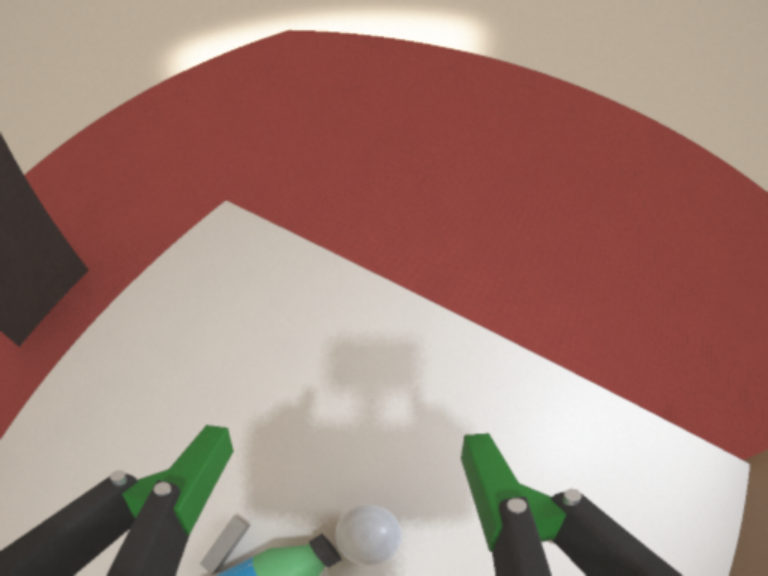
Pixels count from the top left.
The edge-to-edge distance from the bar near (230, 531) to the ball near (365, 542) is 3.5 inches.
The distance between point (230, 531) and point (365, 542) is 5.4 inches.
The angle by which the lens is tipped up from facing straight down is 37 degrees.
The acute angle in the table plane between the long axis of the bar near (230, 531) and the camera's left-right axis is 61 degrees.
